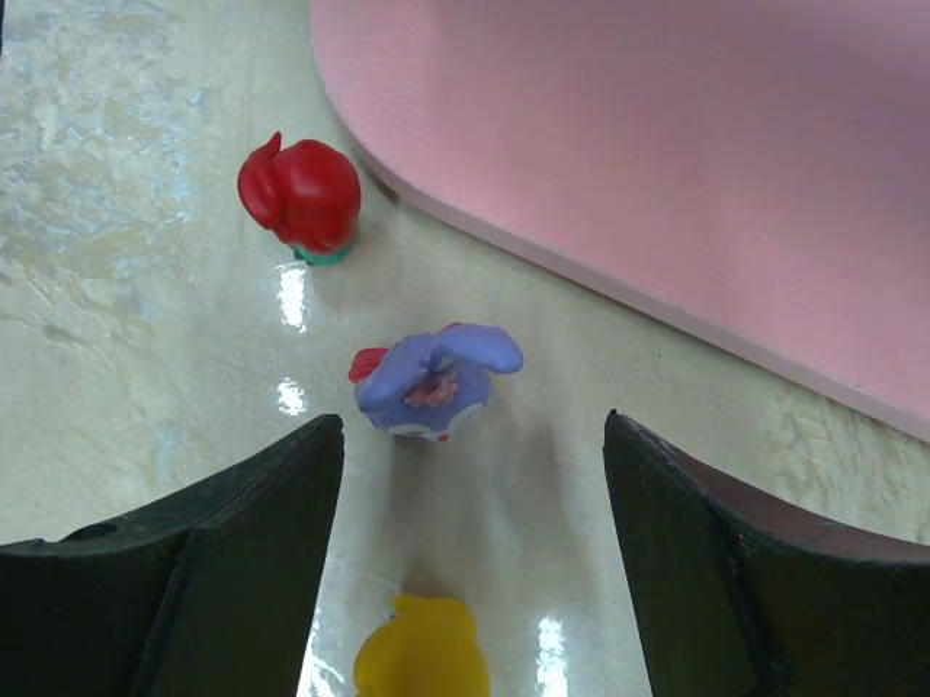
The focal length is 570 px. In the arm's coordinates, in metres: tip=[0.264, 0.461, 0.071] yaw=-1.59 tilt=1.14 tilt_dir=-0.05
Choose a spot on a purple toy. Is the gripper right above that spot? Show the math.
Purple toy: pixel (422, 385)
Where the gripper would land: (463, 448)
Error right in the picture ≈ -0.012 m
Error up in the picture ≈ 0.009 m
Picture right, in the arm's axes = (cos(yaw), sin(yaw)) = (cos(-1.59), sin(-1.59)) = (-0.019, -1.000)
Picture up, in the arm's axes = (-sin(yaw), cos(yaw)) = (1.000, -0.019)
Move = error right × picture right + error up × picture up = -0.012 × (-0.019, -1.000) + 0.009 × (1.000, -0.019) = (0.009, 0.012) m
Goal = tip + move = (0.264, 0.461) + (0.009, 0.012) = (0.273, 0.473) m
Length of the move = √(0.009² + 0.012²) = 0.015 m
Lined up (within 0.02 m)? 0.015 < 0.02, so yes
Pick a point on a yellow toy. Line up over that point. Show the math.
Yellow toy: pixel (425, 654)
Where the gripper would land: (463, 448)
Error right in the picture ≈ -0.011 m
Error up in the picture ≈ -0.057 m
Picture right, in the arm's axes = (cos(yaw), sin(yaw)) = (cos(-1.59), sin(-1.59)) = (-0.019, -1.000)
Picture up, in the arm's axes = (-sin(yaw), cos(yaw)) = (1.000, -0.019)
Move = error right × picture right + error up × picture up = -0.011 × (-0.019, -1.000) + (-0.057) × (1.000, -0.019) = (-0.057, 0.012) m
Goal = tip + move = (0.264, 0.461) + (-0.057, 0.012) = (0.207, 0.473) m
Length of the move = √((-0.057)² + 0.012²) = 0.058 m
Lined up before moving (within 0.02 m)? 0.058 ≥ 0.02, so no
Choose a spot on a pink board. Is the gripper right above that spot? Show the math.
Pink board: pixel (712, 160)
Where the gripper would land: (463, 448)
Error right in the picture ≈ 0.086 m
Error up in the picture ≈ 0.099 m
Picture right, in the arm's axes = (cos(yaw), sin(yaw)) = (cos(-1.59), sin(-1.59)) = (-0.019, -1.000)
Picture up, in the arm's axes = (-sin(yaw), cos(yaw)) = (1.000, -0.019)
Move = error right × picture right + error up × picture up = 0.086 × (-0.019, -1.000) + 0.099 × (1.000, -0.019) = (0.097, -0.088) m
Goal = tip + move = (0.264, 0.461) + (0.097, -0.088) = (0.361, 0.373) m
Length of the move = √(0.097² + (-0.088)²) = 0.131 m
Lined up (within 0.02 m)? 0.131 ≥ 0.02, so no
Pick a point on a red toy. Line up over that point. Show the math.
Red toy: pixel (298, 189)
Where the gripper would land: (463, 448)
Error right in the picture ≈ -0.051 m
Error up in the picture ≈ 0.072 m
Picture right, in the arm's axes = (cos(yaw), sin(yaw)) = (cos(-1.59), sin(-1.59)) = (-0.019, -1.000)
Picture up, in the arm's axes = (-sin(yaw), cos(yaw)) = (1.000, -0.019)
Move = error right × picture right + error up × picture up = -0.051 × (-0.019, -1.000) + 0.072 × (1.000, -0.019) = (0.073, 0.050) m
Goal = tip + move = (0.264, 0.461) + (0.073, 0.050) = (0.337, 0.511) m
Length of the move = √(0.073² + 0.050²) = 0.088 m
Lined up before moving (within 0.02 m)? 0.088 ≥ 0.02, so no
